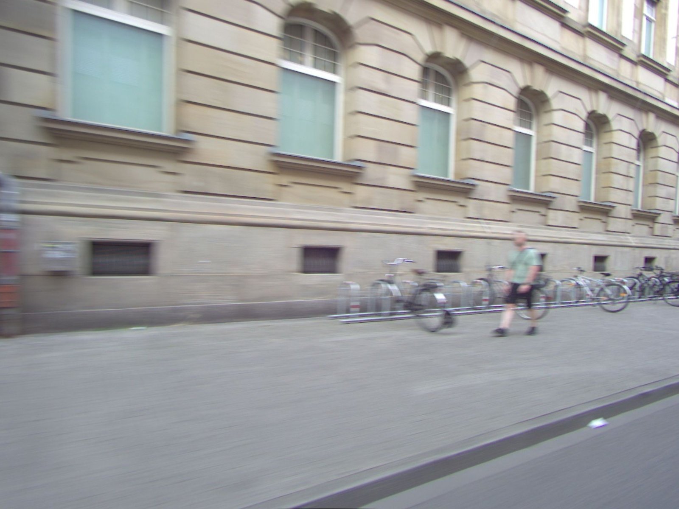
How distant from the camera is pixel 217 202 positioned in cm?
684

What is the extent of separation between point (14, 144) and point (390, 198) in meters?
6.46

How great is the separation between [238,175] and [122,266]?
229 cm

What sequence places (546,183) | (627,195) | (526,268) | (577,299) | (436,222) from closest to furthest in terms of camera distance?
1. (526,268)
2. (436,222)
3. (577,299)
4. (546,183)
5. (627,195)

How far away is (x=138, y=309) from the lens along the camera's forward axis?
19.9 ft

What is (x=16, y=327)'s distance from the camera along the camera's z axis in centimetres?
527

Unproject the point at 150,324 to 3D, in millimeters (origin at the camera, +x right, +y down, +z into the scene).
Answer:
(-2782, 992, 6052)

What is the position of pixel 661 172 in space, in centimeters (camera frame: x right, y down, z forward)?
(1221, -297, 1618)

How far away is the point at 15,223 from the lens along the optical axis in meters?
5.26

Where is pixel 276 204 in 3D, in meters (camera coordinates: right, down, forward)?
(-1.13, -0.85, 7.45)

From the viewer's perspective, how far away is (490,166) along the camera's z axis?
35.3ft

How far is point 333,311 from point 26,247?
4661 millimetres

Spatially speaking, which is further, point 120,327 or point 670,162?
point 670,162

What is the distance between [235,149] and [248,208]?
39.5 inches

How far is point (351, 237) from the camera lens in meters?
8.14

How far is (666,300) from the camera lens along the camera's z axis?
1247cm

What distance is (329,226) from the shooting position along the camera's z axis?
25.9 ft

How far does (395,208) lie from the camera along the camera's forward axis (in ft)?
29.8

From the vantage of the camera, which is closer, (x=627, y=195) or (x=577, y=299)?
(x=577, y=299)

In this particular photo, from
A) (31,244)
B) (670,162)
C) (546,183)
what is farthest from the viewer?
(670,162)

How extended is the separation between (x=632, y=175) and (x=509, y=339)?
13.1 m

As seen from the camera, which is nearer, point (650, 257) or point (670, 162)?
point (650, 257)

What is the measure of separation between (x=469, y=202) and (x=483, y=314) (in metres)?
2.99
